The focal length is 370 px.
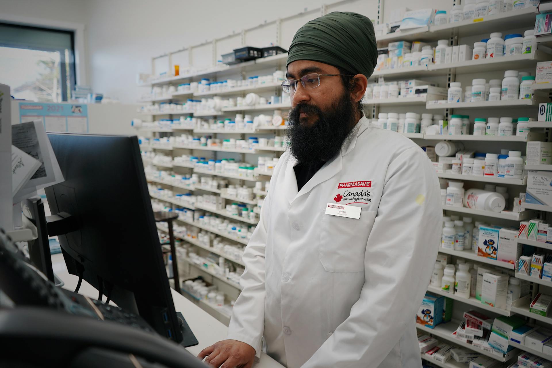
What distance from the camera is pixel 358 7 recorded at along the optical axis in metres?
2.86

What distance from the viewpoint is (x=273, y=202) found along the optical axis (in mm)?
1482

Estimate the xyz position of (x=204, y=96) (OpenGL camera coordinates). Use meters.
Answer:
(-0.87, 1.07, -4.49)

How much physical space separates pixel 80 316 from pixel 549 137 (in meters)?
2.33

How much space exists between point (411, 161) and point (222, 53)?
3652 millimetres

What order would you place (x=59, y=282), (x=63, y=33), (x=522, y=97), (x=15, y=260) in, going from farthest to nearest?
(x=63, y=33)
(x=522, y=97)
(x=59, y=282)
(x=15, y=260)

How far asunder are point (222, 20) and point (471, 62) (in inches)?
123

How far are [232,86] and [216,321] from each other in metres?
2.76

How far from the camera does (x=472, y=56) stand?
2162 millimetres

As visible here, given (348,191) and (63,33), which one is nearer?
(348,191)

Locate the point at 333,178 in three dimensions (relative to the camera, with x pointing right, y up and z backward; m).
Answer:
(0.21, 0.02, -1.33)

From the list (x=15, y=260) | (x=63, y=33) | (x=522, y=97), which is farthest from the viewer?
(x=63, y=33)

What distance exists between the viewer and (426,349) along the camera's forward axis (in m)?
2.39

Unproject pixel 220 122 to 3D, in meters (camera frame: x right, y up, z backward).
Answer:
(-0.60, 0.66, -3.97)

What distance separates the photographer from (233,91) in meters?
3.86

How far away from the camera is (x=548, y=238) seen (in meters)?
1.84

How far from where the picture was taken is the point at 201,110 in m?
4.21

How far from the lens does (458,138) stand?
214 centimetres

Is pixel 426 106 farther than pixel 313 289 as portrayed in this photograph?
Yes

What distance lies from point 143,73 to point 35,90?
3139 mm

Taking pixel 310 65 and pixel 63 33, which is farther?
pixel 63 33

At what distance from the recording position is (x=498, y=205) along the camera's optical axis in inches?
81.5

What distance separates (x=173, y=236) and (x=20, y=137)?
9.20 ft
